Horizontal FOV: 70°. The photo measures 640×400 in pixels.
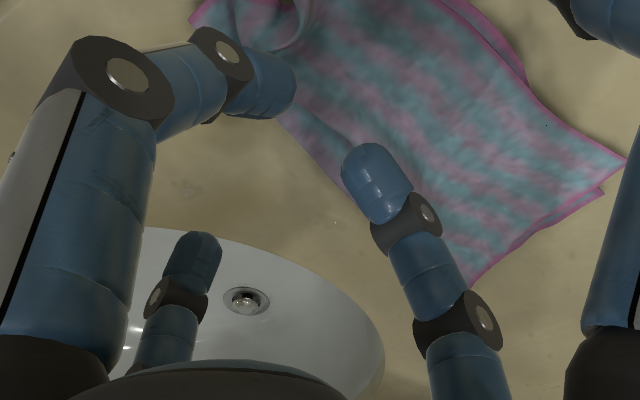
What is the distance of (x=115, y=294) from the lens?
0.215 ft

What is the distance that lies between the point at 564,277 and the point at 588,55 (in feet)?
0.571

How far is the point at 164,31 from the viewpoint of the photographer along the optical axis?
0.737 feet

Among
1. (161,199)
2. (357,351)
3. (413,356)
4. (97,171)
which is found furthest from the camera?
(357,351)

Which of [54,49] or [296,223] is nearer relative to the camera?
[54,49]

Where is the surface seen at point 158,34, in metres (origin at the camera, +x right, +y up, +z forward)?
(-0.080, 0.082, 0.225)

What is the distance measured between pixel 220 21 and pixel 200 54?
107 millimetres

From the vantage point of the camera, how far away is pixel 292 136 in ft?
0.829

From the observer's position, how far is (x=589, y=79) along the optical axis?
0.232 meters

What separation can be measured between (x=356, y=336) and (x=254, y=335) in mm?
208

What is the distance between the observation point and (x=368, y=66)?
9.01 inches

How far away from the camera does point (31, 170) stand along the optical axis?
0.223 feet

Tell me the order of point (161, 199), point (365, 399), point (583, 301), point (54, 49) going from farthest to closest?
point (365, 399), point (583, 301), point (161, 199), point (54, 49)

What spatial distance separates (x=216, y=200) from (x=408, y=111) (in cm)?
13.6

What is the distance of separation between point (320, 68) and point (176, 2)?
2.94 inches

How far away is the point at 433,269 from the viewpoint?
0.506 feet

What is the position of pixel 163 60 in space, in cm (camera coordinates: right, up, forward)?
(-3.5, 3.1, 10.2)

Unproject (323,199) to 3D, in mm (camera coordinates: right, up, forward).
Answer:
(2, 0, 293)

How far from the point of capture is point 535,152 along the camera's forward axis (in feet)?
0.837

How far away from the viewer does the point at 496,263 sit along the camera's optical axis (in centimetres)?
32.6

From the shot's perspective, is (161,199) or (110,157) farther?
(161,199)

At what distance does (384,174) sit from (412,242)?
2.7cm

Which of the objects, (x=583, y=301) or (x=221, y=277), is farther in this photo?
(x=221, y=277)
